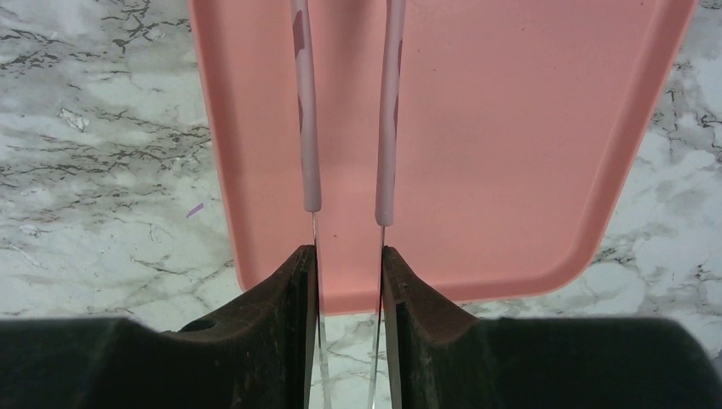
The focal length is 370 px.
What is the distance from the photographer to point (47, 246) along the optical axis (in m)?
0.194

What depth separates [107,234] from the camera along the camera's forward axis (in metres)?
0.195

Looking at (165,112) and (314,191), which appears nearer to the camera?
(314,191)

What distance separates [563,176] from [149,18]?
22.4 cm

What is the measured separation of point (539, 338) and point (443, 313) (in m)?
0.049

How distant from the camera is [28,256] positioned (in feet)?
0.640

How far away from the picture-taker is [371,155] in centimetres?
19.2

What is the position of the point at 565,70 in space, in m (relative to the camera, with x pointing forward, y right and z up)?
(0.184, 0.102, 0.069)

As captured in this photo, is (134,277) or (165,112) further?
(134,277)

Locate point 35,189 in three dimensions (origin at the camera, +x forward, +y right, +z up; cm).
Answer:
(17.8, -16.0, 0.8)

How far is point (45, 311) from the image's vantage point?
21.3 centimetres

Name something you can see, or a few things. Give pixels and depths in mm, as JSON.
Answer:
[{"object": "tray", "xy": [511, 128], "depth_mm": 196}]

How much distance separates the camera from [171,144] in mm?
178

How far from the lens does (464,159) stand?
7.92 inches

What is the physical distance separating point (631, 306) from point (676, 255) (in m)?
0.051

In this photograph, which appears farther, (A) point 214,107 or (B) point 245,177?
(B) point 245,177

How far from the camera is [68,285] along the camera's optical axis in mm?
207

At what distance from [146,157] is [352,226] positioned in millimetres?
110
